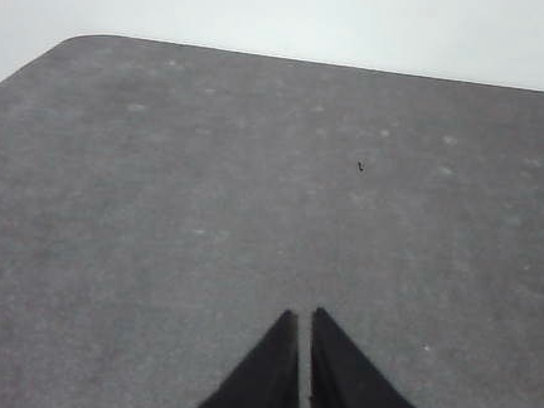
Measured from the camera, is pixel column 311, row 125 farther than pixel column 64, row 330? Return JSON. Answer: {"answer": true}
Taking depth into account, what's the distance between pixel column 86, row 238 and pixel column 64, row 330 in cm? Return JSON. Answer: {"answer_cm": 7.9}
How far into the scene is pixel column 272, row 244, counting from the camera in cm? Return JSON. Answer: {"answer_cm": 37.5}
